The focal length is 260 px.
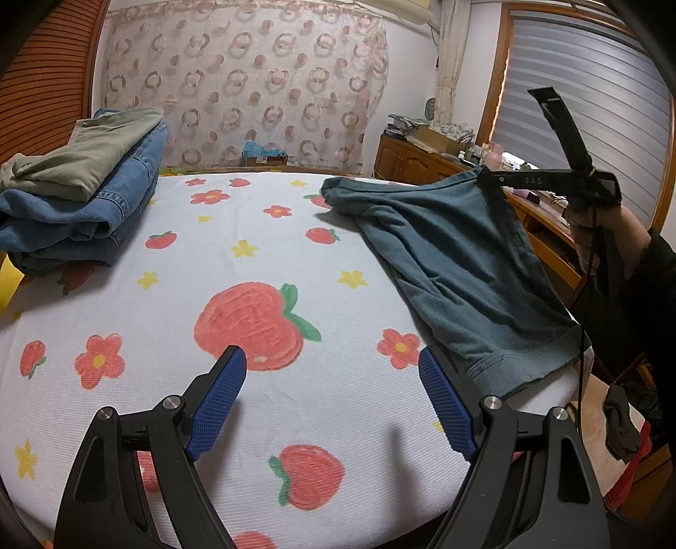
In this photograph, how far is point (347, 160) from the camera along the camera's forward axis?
1959mm

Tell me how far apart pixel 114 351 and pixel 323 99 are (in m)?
2.05

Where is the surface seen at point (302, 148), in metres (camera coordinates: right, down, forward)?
(-0.218, -1.043, 1.801)

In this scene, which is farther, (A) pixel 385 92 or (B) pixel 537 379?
(A) pixel 385 92

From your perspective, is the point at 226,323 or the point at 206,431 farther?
the point at 226,323

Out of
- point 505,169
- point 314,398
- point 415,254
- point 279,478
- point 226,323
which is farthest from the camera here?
point 505,169

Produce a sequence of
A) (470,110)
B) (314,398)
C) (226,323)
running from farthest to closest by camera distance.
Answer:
1. (470,110)
2. (226,323)
3. (314,398)

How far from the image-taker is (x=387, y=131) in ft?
6.08

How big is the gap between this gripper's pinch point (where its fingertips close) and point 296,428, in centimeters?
4.3

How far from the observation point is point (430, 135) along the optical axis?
154.6 cm

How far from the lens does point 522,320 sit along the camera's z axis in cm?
19.0

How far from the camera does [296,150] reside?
5.908ft

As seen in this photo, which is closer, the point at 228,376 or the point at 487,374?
the point at 228,376

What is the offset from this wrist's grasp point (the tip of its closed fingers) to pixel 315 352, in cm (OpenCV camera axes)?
(-0.9, 0.6, 2.2)

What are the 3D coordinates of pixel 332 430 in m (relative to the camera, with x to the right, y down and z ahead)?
(0.001, 0.072, 0.115)

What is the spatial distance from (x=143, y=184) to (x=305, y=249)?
17.5 cm

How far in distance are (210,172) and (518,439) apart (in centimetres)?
130.8

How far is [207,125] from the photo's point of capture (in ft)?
4.77

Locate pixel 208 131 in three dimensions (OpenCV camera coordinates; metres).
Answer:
(-0.877, -1.096, 1.485)

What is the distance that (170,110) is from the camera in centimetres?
126.0

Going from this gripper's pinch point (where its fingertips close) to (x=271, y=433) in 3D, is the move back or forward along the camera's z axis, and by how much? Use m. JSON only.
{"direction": "back", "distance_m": 0.022}

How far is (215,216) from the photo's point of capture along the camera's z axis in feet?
0.84

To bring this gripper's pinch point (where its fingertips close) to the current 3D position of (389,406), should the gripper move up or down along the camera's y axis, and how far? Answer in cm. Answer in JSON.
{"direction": "down", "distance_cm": 3.2}

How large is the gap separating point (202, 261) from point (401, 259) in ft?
0.56

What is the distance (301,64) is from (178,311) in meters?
2.01

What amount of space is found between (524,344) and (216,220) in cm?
31.8

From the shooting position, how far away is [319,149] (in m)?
1.84
